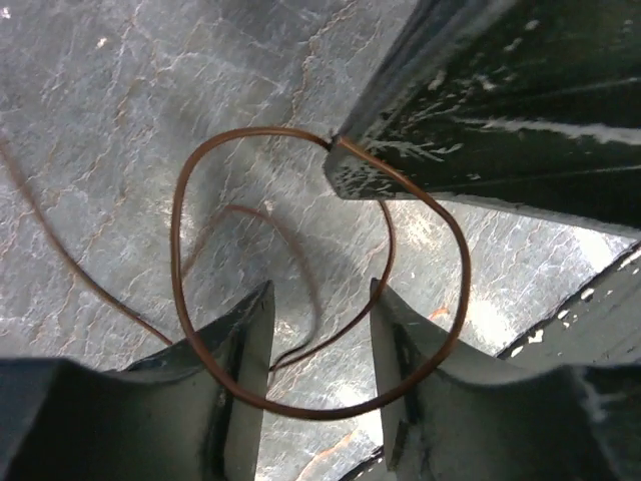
The image puts the surface at (x=520, y=137) at a depth of 7 cm.
The estimated depth of the surface at (x=307, y=262) from the camera is 15 cm.
From the lens, the surface at (x=404, y=406) is about 10 cm away.
The image puts the surface at (x=70, y=340) at a depth of 14 cm.
In the real scene, the surface at (x=404, y=406) and the surface at (x=321, y=178) are separated by 8 cm, point to point.
The camera sees the surface at (x=262, y=258) at a depth of 15 cm.
In camera coordinates, the surface at (x=321, y=178) has a depth of 15 cm.
As the crow flies, the surface at (x=70, y=340) to the surface at (x=213, y=67) is 11 cm.
